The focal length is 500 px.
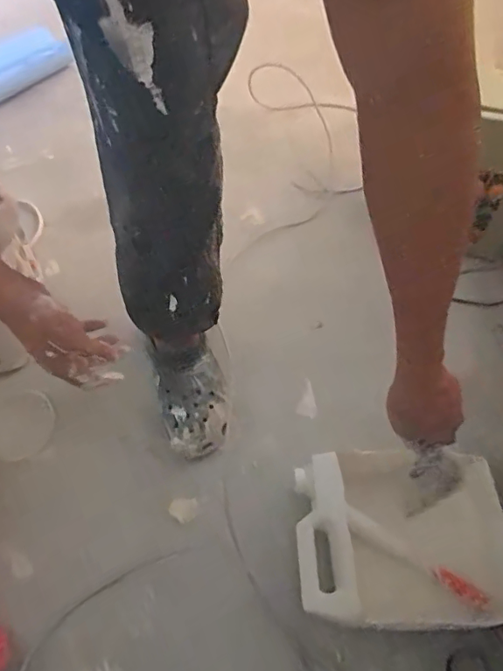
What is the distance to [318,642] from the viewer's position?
649 mm

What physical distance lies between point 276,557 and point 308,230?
0.64 m

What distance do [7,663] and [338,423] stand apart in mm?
535

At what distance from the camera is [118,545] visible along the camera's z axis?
28.21 inches

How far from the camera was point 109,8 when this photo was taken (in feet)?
1.22

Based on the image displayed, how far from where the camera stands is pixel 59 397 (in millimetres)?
823

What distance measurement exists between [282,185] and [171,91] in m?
0.72

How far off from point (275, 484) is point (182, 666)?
0.827 feet

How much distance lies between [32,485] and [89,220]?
0.67 metres

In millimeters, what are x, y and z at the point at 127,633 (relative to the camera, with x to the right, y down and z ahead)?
(-160, 381, 651)

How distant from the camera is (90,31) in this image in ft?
1.29

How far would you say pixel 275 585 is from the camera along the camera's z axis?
67.5 centimetres

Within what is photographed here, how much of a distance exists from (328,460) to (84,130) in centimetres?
99.0

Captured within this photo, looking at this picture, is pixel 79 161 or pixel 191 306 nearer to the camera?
pixel 191 306

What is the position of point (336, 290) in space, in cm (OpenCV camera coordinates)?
(16.2, -8.7, 97.0)

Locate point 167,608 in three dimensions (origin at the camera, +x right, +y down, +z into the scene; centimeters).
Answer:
(-11.2, 35.9, 67.1)

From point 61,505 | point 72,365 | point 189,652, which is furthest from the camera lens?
point 61,505

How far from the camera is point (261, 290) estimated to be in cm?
101.2

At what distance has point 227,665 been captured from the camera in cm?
63.2

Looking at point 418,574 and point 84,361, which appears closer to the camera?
point 84,361

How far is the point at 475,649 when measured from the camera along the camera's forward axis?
0.64 meters

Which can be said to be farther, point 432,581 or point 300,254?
point 300,254

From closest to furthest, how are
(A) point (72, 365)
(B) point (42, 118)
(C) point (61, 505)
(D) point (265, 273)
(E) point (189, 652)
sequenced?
1. (A) point (72, 365)
2. (E) point (189, 652)
3. (C) point (61, 505)
4. (D) point (265, 273)
5. (B) point (42, 118)
